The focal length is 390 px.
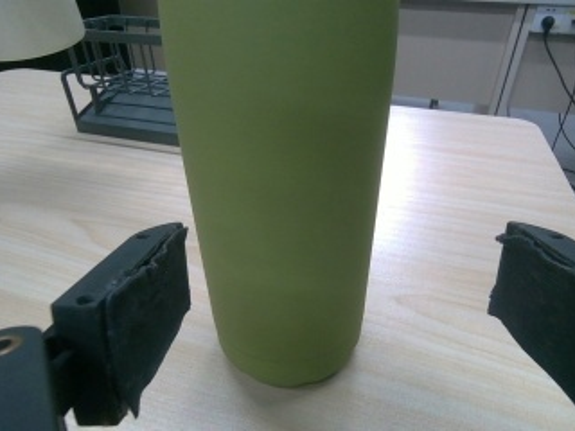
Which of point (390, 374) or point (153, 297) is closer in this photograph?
point (153, 297)

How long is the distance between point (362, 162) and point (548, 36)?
1.564 metres

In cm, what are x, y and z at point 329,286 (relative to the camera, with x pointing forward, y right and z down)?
(14.1, 1.5, 2.6)

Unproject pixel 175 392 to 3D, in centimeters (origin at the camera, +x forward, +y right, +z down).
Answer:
(17.4, -4.9, 7.8)

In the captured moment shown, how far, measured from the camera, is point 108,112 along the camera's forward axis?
1.399 feet

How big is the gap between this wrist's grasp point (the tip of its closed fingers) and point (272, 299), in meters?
0.042

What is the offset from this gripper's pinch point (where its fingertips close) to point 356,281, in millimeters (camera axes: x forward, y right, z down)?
(39, 13, 19)

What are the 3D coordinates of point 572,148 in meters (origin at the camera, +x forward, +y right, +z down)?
(1.481, 1.124, -0.266)

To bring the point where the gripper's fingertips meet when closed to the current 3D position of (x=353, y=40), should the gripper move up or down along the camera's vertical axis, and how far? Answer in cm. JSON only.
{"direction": "up", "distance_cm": 5.1}

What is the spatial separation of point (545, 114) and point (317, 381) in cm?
166.9

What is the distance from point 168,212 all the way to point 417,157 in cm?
23.4

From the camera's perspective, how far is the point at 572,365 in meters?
0.074

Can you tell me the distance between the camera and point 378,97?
11.2cm

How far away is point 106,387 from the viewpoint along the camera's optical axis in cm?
6.8

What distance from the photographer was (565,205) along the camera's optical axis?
29.5cm

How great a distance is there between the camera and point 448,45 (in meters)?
1.416

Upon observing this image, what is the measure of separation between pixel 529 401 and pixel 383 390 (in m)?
0.064

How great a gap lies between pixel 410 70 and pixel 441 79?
0.404 feet

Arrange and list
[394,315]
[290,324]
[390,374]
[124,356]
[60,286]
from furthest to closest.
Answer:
[60,286] > [394,315] > [390,374] > [290,324] > [124,356]

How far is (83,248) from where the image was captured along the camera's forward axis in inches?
10.27

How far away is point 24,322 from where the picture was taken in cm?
20.9

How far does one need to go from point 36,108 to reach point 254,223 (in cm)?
50.1

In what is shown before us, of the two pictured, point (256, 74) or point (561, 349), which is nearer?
point (561, 349)

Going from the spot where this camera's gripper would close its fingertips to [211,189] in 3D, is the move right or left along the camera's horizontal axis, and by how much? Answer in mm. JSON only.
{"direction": "left", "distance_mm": 38}

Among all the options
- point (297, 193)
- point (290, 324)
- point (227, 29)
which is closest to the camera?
point (227, 29)

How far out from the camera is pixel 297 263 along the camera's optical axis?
0.430 feet
